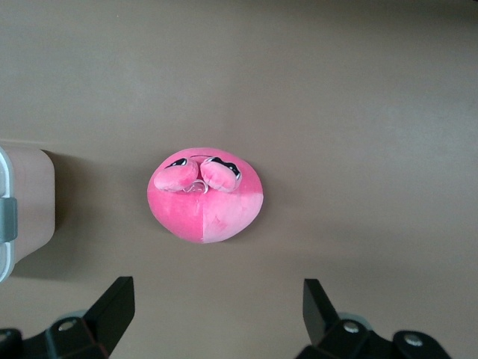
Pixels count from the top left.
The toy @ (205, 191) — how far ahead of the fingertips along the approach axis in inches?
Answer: 9.9 inches
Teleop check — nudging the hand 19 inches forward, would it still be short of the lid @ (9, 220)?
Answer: no
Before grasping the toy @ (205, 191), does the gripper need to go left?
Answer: yes
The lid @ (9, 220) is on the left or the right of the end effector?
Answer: left
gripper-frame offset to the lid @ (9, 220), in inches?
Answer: left: 12.6 inches, then down: 1.0 inches, then forward: 9.8 inches
